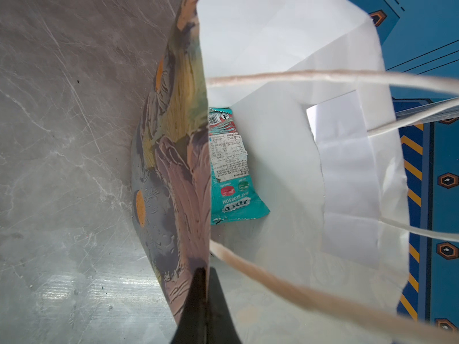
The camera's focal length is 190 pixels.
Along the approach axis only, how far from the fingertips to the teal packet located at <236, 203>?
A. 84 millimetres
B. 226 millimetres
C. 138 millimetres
C. 138 millimetres
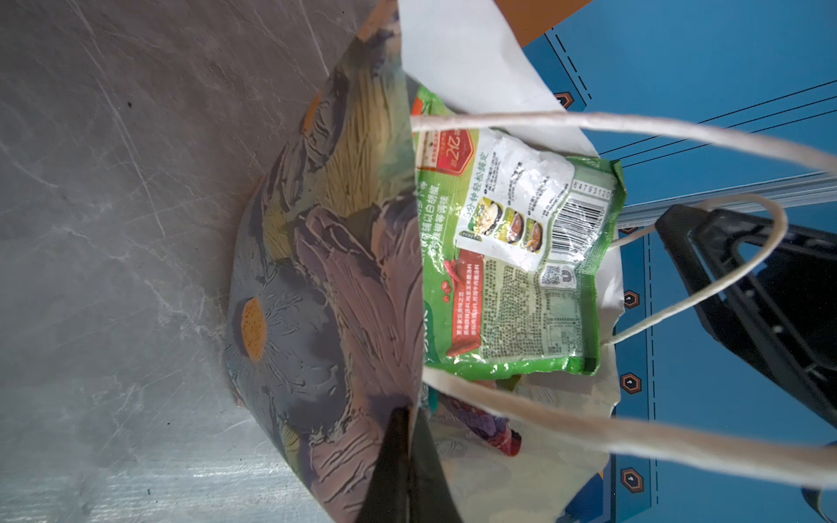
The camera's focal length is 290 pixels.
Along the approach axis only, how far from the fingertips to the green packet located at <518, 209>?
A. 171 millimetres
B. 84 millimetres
B. 84 millimetres
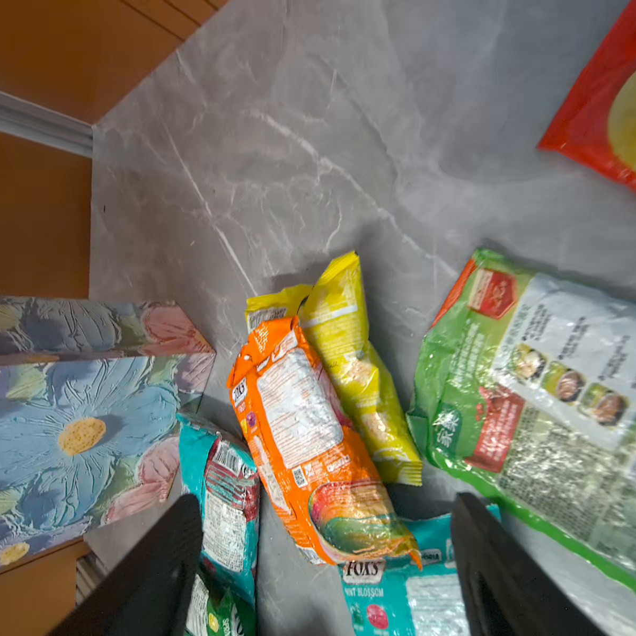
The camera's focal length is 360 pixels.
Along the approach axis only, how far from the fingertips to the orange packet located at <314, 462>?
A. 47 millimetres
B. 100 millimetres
B. 100 millimetres
